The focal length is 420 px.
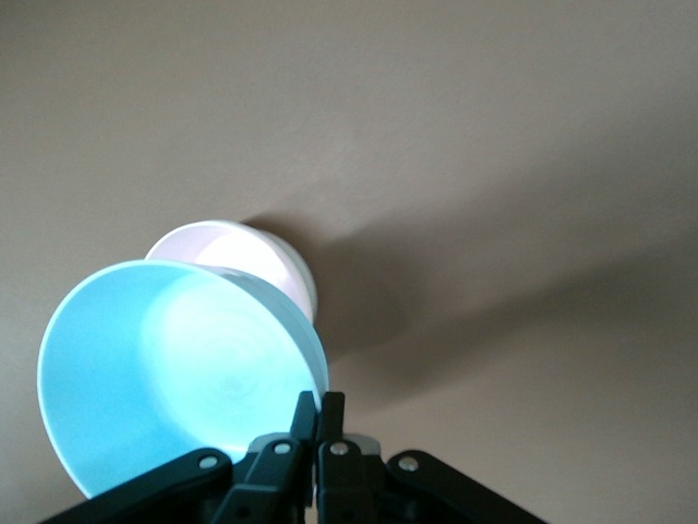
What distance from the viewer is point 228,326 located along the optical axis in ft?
0.629

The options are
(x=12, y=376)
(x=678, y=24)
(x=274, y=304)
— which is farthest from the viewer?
(x=12, y=376)

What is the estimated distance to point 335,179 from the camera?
11.15 inches

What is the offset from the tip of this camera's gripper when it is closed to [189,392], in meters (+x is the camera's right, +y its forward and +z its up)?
(-0.066, 0.035, -0.001)

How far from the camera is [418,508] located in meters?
0.103

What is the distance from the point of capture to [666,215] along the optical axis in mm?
240

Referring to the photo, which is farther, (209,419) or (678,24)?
(678,24)

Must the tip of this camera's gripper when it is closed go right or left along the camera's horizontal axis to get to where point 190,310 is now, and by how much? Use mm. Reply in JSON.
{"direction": "left", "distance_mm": 63}

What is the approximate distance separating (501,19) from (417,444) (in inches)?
11.09

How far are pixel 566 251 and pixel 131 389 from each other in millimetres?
249

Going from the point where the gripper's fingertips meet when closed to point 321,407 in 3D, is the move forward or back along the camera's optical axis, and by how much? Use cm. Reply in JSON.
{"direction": "back", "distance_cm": 1.8}

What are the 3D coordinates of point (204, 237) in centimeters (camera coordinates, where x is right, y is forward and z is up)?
(-9.7, 27.8, 1.7)

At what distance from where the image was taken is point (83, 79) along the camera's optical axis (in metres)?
0.316

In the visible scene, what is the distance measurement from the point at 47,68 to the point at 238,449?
323 mm

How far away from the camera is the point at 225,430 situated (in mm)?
199

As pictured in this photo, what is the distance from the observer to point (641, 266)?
24.8cm

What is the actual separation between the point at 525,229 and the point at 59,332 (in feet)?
0.806

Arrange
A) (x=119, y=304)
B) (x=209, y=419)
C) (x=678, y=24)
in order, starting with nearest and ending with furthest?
(x=119, y=304)
(x=209, y=419)
(x=678, y=24)

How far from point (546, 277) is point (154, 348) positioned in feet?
0.740

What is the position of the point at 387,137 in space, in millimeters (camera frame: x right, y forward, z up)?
(23, 270, 81)

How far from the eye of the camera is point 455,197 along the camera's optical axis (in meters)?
0.267

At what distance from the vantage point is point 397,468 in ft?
0.355

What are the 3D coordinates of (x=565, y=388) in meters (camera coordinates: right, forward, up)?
(0.138, 0.271, -0.080)

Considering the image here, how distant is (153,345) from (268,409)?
2.42 inches

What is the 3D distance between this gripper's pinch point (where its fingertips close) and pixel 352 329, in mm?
136

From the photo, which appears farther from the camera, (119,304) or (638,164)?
(638,164)

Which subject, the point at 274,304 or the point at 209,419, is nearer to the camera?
the point at 274,304
